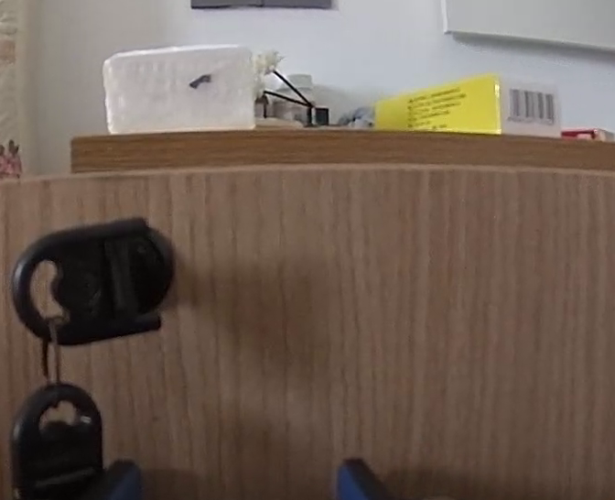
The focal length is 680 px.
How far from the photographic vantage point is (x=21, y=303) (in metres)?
0.124

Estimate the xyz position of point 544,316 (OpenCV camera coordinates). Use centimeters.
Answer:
(6.2, 1.6, 16.9)

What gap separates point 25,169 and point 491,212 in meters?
0.625

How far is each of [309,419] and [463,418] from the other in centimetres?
4.0

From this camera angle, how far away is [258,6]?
80.0 centimetres

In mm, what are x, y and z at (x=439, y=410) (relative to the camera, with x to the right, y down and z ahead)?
(34, 40, 166)

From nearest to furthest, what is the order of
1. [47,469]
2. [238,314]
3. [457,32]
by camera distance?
1. [47,469]
2. [238,314]
3. [457,32]

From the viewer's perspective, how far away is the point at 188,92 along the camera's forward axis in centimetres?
39.7

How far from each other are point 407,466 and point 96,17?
0.747 meters

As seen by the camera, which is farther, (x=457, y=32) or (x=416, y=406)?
(x=457, y=32)

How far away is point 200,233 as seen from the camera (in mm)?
151

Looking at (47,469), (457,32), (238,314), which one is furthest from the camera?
(457,32)

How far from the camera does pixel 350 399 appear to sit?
0.161 metres

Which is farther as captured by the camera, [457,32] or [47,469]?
[457,32]

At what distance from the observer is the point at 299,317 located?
0.157 metres

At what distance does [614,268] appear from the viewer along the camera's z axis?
0.176 meters

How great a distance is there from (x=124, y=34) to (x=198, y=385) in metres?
0.715

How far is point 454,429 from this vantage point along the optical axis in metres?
0.167

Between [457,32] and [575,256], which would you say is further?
[457,32]

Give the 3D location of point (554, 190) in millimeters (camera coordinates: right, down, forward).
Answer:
(64, -16, 167)

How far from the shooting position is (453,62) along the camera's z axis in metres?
0.844

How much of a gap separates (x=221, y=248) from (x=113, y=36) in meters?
0.707

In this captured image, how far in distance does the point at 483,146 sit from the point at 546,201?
0.219 metres
